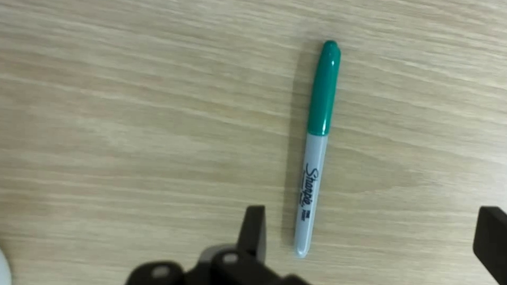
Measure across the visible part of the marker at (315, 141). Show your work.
Actual size: about 13.1 cm
Edge pixels: (298, 256), (331, 40)
Apparent size = sqrt((331 - 298)^2 + (256 - 40)^2) = 219 px
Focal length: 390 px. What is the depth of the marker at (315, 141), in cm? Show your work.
Depth = focal length * actual size / apparent size = 390 * 13.1 / 219 = 23.3 cm
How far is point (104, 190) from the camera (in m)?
0.23
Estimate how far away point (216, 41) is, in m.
0.20
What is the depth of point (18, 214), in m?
0.22
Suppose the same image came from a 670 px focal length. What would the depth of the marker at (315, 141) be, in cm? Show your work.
Depth = focal length * actual size / apparent size = 670 * 13.1 / 219 = 40.1 cm
